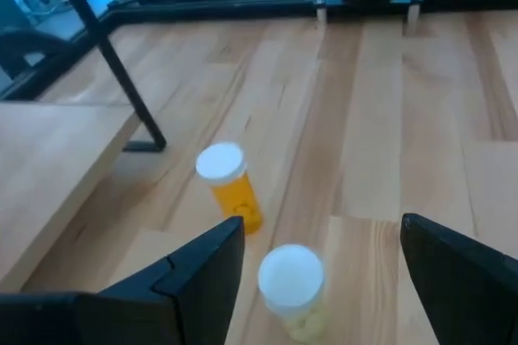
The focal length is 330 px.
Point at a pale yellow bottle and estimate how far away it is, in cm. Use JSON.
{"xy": [293, 289], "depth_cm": 12.6}
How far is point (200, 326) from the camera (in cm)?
7.0
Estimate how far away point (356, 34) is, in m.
0.373
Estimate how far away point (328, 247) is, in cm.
20.4
